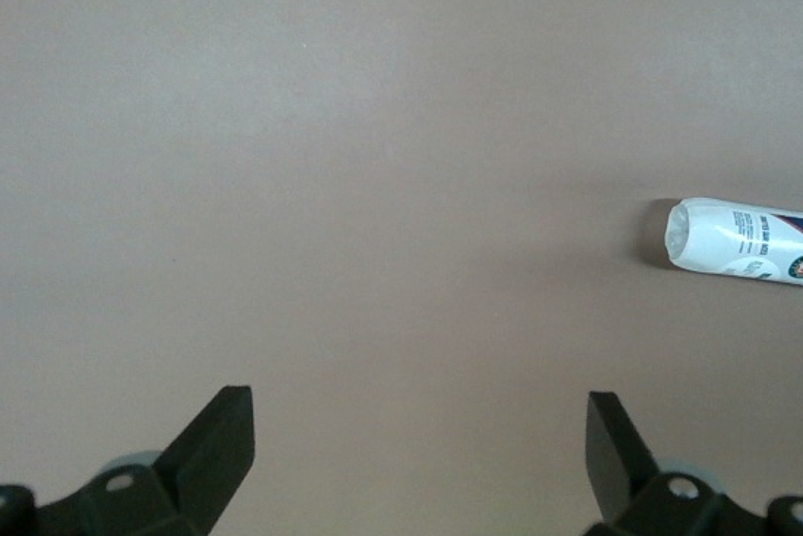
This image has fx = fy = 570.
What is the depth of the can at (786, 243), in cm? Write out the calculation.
Actual size ≈ 7.0 cm
Edges: (782, 281), (791, 211)
Size in pixels = √((791 - 782)² + (281 - 211)²) = 71 px
Depth = focal length · actual size / size in pixels = 570 · 7.0 / 71 = 56.2 cm
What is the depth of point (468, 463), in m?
0.66
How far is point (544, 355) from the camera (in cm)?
63.9
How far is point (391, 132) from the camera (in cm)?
59.9
